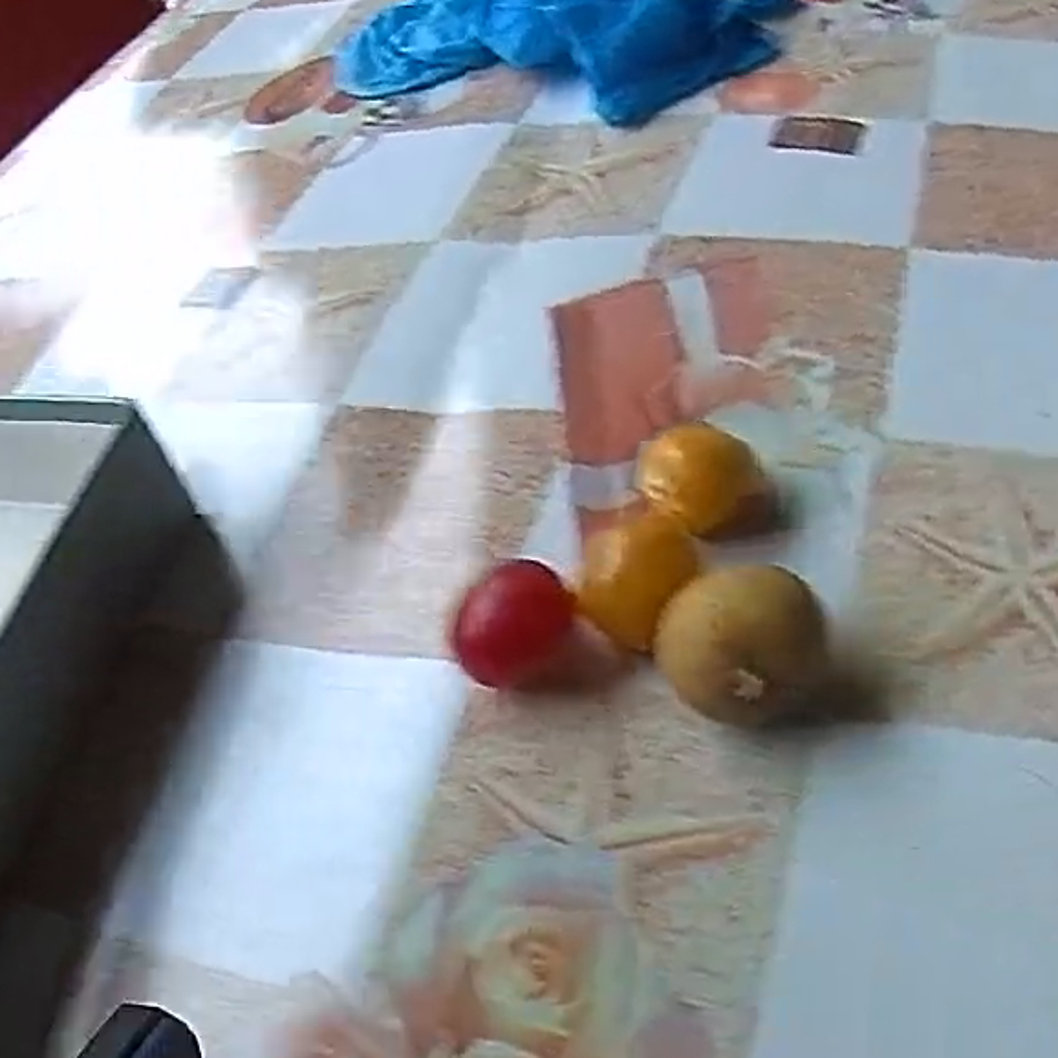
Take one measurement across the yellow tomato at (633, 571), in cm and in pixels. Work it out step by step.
Actual size ≈ 2.3 cm
Endpoints: (598, 627), (669, 516)
Size in pixels = √((669 - 598)² + (627 - 516)²) = 132 px
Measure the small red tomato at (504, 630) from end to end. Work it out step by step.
Actual size ≈ 2.3 cm
Endpoints: (464, 671), (558, 576)
Size in pixels = √((558 - 464)² + (671 - 576)²) = 134 px
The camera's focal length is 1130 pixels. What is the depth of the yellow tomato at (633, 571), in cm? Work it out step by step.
Depth = focal length · actual size / size in pixels = 1130 · 2.3 / 132 = 19.7 cm
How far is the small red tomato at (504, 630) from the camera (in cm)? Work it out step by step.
Depth = focal length · actual size / size in pixels = 1130 · 2.3 / 134 = 19.4 cm
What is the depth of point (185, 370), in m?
0.276
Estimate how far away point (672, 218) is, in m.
0.274
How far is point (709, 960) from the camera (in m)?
0.170
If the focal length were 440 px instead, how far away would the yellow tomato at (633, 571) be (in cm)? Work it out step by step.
Depth = focal length · actual size / size in pixels = 440 · 2.3 / 132 = 7.7 cm
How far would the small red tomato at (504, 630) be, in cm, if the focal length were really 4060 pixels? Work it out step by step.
Depth = focal length · actual size / size in pixels = 4060 · 2.3 / 134 = 69.7 cm
